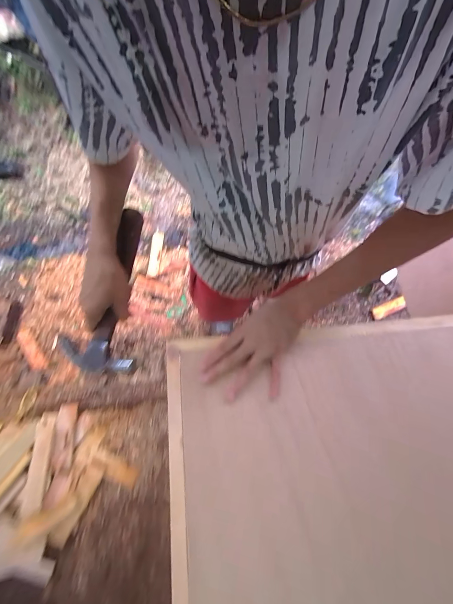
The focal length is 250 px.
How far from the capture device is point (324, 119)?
0.791 ft

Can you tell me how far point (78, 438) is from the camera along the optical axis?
107.7 centimetres

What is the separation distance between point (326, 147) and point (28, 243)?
6.052 ft

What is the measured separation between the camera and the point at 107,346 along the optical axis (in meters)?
0.393

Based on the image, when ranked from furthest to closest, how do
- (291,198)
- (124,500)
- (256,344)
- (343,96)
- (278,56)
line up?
1. (124,500)
2. (256,344)
3. (291,198)
4. (343,96)
5. (278,56)

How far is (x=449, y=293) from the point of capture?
1.013 m

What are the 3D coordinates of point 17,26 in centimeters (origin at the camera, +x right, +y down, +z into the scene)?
(-132.7, -174.5, 157.3)

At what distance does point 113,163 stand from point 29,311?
4.554 feet

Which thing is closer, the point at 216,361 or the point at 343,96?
the point at 343,96

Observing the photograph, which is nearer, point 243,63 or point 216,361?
point 243,63

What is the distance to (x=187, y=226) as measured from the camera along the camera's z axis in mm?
1614

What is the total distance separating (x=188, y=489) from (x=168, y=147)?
0.439 m

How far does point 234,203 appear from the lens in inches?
14.64

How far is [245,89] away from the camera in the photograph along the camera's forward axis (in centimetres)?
21.2

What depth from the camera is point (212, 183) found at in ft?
1.111

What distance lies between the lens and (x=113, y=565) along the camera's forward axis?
991 mm

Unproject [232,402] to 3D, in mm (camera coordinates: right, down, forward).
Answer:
(9, 152, 373)

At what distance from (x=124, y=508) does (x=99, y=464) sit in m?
0.206

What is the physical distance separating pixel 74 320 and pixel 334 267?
4.729ft

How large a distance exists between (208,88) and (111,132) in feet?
0.610

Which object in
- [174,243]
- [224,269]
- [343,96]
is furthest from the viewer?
[174,243]

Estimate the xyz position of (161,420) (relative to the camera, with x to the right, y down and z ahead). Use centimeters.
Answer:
(-30.1, 54.4, 114.3)

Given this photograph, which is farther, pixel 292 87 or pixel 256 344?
pixel 256 344
